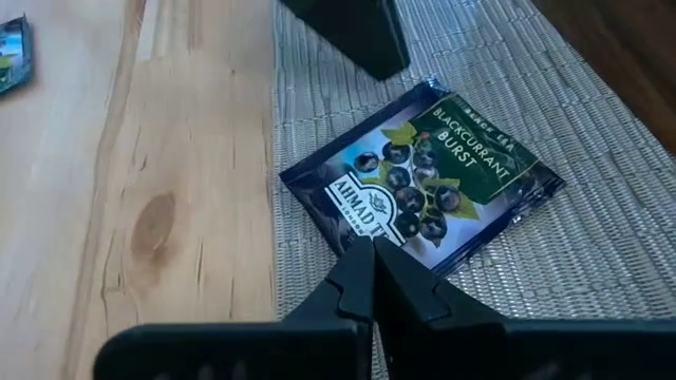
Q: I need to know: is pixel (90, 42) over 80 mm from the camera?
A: yes
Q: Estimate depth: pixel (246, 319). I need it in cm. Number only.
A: 11.4
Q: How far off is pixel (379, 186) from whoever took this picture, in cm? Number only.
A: 12.3
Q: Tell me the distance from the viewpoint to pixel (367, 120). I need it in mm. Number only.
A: 139
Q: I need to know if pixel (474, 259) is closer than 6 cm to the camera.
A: no
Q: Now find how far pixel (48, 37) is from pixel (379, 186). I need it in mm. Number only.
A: 241
